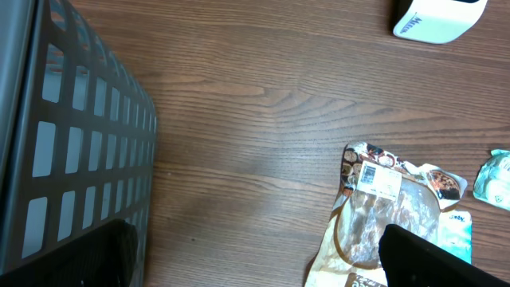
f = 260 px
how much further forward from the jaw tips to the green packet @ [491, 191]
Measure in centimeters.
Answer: 21.0
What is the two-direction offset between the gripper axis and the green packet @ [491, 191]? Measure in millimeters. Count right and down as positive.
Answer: (314, 135)
